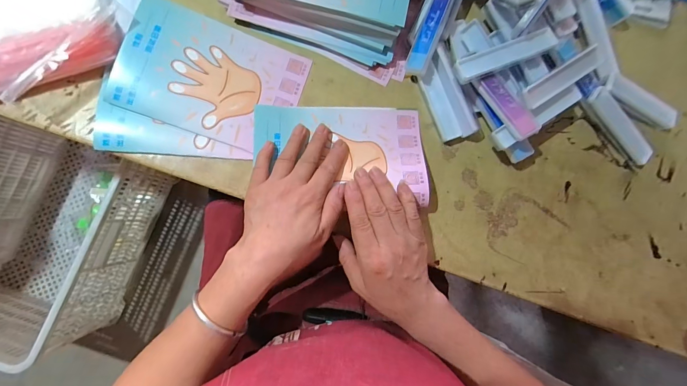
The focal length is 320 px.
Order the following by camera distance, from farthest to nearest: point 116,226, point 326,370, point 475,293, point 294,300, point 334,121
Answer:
point 475,293 → point 116,226 → point 294,300 → point 334,121 → point 326,370

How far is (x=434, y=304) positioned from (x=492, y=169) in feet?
0.634

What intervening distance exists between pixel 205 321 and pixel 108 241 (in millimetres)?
748

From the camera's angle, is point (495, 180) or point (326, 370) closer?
point (326, 370)

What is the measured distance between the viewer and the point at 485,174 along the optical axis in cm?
41.5

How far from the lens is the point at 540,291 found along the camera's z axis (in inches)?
16.17

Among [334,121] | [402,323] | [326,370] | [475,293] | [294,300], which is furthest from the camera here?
[475,293]

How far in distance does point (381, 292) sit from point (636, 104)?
18.78 inches

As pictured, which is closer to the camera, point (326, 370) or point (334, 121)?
point (326, 370)

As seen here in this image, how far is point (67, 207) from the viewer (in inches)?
42.47

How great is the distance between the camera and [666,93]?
1.833 ft

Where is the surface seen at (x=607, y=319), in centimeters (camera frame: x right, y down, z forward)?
(35.1, 16.9, 42.1)

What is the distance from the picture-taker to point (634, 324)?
1.387ft

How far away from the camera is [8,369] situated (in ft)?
2.348

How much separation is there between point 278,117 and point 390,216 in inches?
7.37

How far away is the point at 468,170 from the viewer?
1.366 feet

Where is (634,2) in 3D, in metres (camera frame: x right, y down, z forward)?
(0.426, -0.279, 0.463)

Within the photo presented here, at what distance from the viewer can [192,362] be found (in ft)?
1.019

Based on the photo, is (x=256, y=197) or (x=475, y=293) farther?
(x=475, y=293)

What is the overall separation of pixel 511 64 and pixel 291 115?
0.902ft

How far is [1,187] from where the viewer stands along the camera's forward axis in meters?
0.950

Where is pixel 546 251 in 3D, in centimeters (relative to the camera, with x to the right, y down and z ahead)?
(26.8, 7.8, 41.6)

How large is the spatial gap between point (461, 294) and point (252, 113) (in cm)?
106.9
